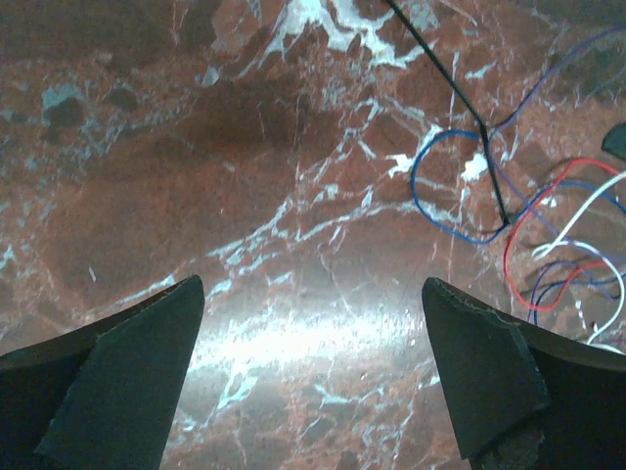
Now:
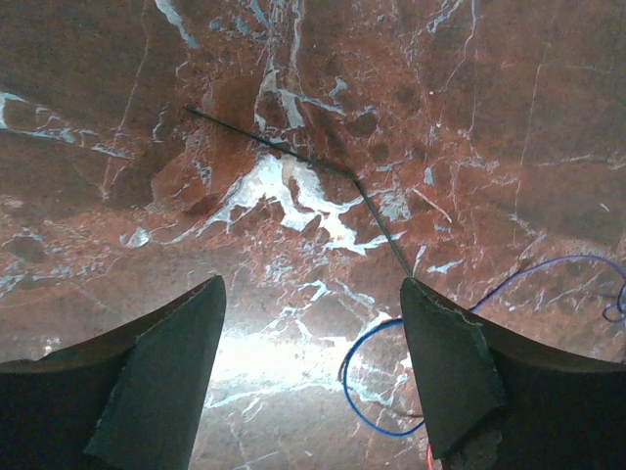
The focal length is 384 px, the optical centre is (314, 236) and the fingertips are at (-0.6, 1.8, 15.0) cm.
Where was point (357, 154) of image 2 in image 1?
out of view
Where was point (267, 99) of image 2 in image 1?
out of view
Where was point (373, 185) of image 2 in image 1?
out of view
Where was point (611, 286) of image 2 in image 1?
out of view
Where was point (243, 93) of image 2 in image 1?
out of view
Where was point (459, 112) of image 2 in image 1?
out of view
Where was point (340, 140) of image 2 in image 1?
out of view
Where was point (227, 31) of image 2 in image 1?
out of view
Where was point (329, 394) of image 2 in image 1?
[402, 216]
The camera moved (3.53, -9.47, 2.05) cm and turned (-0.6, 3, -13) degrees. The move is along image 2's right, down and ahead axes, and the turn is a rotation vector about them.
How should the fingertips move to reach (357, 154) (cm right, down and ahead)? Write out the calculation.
In image 1: out of view, so can't triangulate
Estimated depth ≈ 18.2 cm
Right of the camera = (x - centre x) × depth / focal length = (357 - 314) × 18.2 / 384 = 2.0 cm
Down from the camera = (y - centre y) × depth / focal length = (154 - 236) × 18.2 / 384 = -3.9 cm
Offset = (right, down, depth) - fingertips = (2.0, -3.9, 18.2) - (-0.6, 1.8, 15.0) = (2.6, -5.7, 3.2) cm
Between the fingers? no
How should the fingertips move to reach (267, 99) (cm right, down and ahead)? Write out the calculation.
In image 1: out of view, so can't triangulate
Estimated depth ≈ 16.5 cm
Right of the camera = (x - centre x) × depth / focal length = (267 - 314) × 16.5 / 384 = -2.0 cm
Down from the camera = (y - centre y) × depth / focal length = (99 - 236) × 16.5 / 384 = -5.9 cm
Offset = (right, down, depth) - fingertips = (-2.0, -5.9, 16.5) - (-0.6, 1.8, 15.0) = (-1.4, -7.7, 1.5) cm
Between the fingers? no
